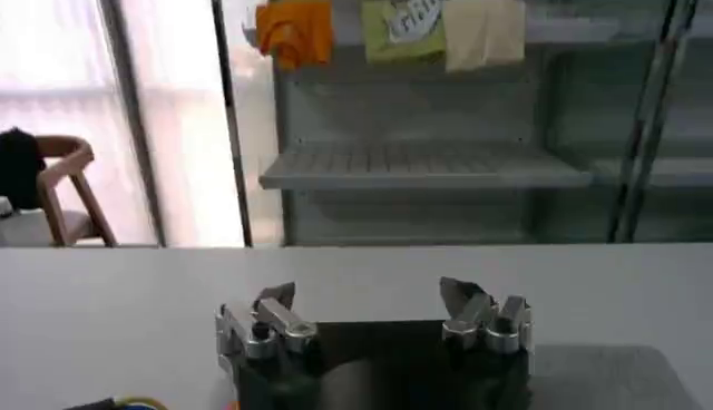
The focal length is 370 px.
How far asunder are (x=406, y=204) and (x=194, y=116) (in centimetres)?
97.5

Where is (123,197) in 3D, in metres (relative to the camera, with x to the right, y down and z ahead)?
(-1.146, -0.069, 1.763)

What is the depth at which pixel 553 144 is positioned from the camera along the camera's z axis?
49.25 inches

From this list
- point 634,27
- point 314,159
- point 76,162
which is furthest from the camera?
point 76,162

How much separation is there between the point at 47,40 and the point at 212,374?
192.5 centimetres

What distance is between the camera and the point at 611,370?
27.7cm

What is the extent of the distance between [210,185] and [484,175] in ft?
4.04

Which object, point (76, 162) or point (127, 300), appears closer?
point (127, 300)

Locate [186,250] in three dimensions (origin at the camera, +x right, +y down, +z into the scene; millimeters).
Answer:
(-225, 49, 475)

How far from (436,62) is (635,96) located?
468 mm

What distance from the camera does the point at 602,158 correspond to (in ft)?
3.23

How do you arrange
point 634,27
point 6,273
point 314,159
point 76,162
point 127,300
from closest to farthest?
point 127,300 < point 6,273 < point 634,27 < point 314,159 < point 76,162

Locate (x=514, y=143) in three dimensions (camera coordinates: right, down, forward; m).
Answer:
(0.546, -0.245, 1.310)

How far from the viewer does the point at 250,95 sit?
1.48 m

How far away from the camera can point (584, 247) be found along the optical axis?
46.6 cm

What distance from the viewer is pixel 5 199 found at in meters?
1.34

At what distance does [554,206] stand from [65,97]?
2059 mm

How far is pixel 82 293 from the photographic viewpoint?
388 mm

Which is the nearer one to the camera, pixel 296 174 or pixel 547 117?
pixel 296 174

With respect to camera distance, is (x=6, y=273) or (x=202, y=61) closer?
(x=6, y=273)

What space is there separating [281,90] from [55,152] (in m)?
1.03

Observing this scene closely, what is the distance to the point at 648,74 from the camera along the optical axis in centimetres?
79.6

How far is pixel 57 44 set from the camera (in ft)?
5.03
